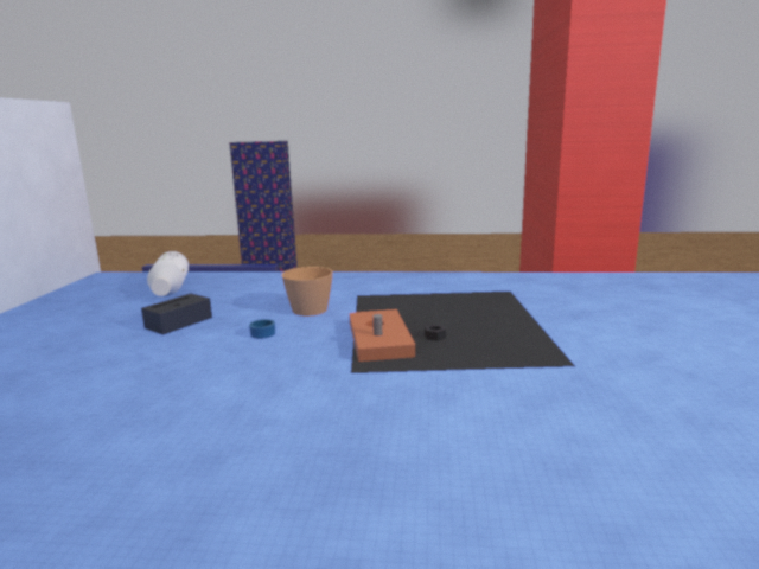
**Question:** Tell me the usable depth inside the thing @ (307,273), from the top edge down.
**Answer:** 0.059 metres

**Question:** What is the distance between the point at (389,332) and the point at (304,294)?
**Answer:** 0.169 metres

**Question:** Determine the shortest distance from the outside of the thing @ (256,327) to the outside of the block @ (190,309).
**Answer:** 0.101 metres

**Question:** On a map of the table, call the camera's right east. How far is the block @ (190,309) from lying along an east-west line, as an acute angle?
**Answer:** 54 deg

